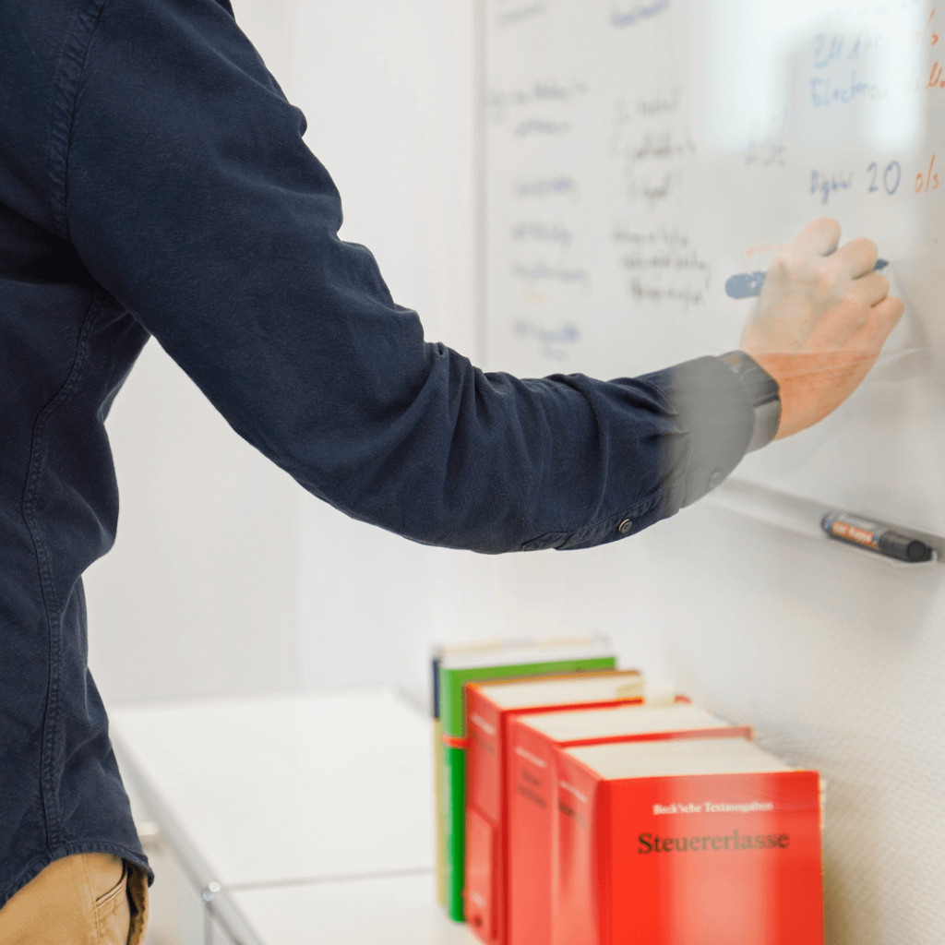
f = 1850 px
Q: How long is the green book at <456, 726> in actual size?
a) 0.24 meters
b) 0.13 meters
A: a
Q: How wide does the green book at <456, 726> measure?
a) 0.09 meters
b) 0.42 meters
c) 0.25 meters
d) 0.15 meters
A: d
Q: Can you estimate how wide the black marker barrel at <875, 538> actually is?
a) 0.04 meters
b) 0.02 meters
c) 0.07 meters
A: b
